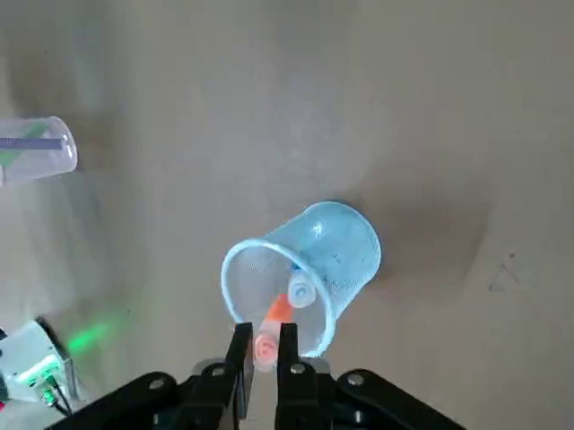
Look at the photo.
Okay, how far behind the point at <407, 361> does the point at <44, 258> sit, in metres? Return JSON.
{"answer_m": 0.408}
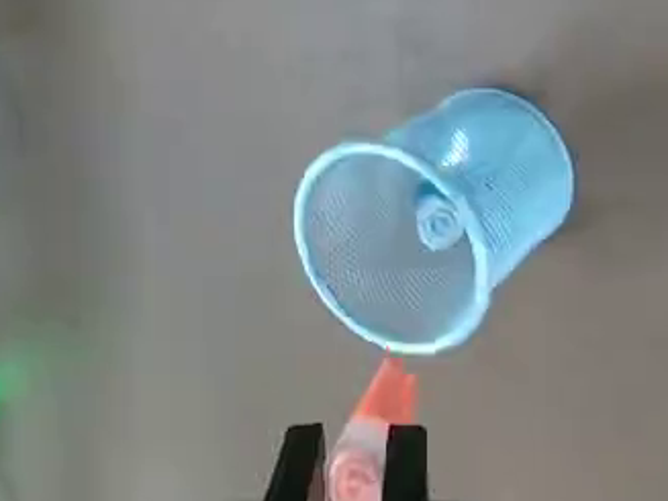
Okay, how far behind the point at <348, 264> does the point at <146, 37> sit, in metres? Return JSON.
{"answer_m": 0.150}
